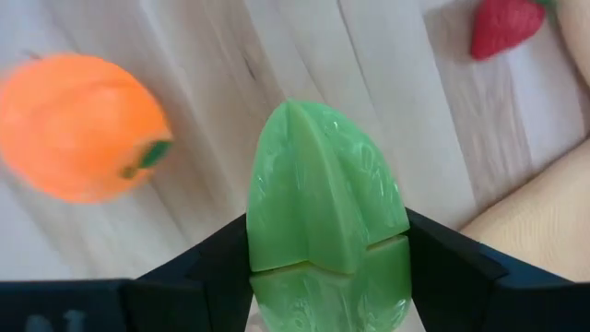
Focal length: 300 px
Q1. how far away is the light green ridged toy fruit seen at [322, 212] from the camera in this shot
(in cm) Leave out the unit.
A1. 8.2

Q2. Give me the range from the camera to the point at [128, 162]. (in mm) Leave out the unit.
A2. 108

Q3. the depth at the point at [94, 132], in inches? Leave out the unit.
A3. 3.8

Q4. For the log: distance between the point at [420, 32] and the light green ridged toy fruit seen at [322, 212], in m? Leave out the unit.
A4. 0.132

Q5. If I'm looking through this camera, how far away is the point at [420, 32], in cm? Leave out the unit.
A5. 16.2

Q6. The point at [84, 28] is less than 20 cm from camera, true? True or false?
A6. True

